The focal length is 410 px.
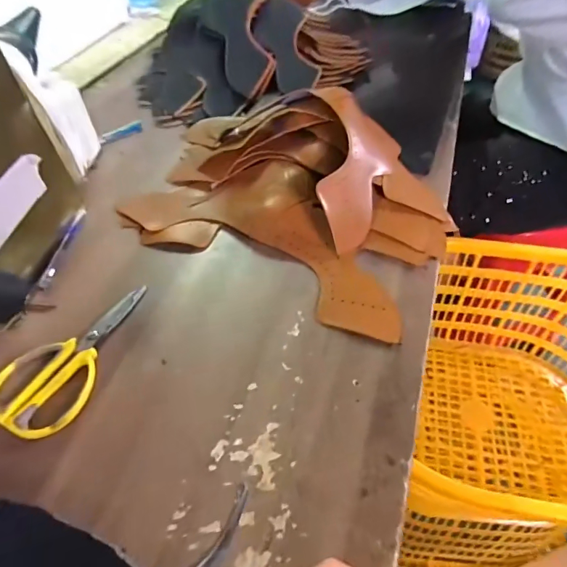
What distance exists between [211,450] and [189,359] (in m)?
0.099

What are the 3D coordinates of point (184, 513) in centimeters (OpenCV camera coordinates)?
(-8.2, 19.1, 35.2)

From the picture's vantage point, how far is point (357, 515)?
1.125ft

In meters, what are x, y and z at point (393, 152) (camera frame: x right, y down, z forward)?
(0.168, -0.198, 0.613)

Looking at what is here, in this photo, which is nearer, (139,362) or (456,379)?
(139,362)

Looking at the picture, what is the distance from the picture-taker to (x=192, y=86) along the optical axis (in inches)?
29.87

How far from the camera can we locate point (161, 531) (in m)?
0.342

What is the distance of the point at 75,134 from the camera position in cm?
61.5

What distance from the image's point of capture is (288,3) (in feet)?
2.677

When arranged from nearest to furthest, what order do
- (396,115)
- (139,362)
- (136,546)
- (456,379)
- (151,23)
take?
(136,546) < (139,362) < (456,379) < (151,23) < (396,115)

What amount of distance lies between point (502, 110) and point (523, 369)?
60.1 cm

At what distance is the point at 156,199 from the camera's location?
0.600 meters

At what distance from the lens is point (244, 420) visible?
39.7 cm

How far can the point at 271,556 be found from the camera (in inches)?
12.93

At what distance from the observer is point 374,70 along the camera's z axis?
3.857 feet

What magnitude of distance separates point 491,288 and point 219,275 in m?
0.626

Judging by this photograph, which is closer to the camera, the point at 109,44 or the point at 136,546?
the point at 136,546

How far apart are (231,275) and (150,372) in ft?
0.480

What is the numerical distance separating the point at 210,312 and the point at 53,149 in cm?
30.2

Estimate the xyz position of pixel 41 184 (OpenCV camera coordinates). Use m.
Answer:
(-0.298, -0.123, 0.519)

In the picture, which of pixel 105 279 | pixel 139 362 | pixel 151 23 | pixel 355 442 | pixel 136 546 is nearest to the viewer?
pixel 136 546

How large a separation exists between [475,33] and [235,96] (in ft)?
4.952
